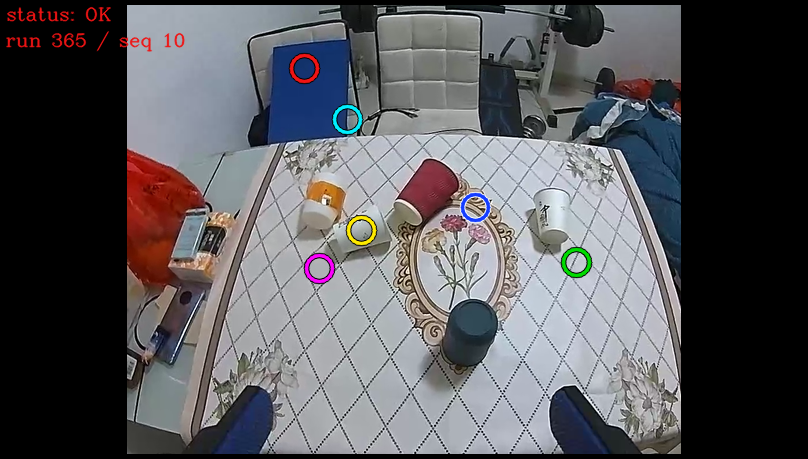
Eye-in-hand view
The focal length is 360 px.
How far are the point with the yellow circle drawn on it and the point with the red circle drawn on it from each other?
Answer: Looks like 90.7 cm.
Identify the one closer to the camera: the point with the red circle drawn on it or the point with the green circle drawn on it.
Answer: The point with the green circle drawn on it is in front.
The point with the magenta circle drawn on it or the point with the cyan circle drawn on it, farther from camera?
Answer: The point with the cyan circle drawn on it is more distant.
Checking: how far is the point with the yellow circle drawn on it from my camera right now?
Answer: The point with the yellow circle drawn on it sits about 58.9 cm away.
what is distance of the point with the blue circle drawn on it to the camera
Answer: Its depth is about 68.3 cm.
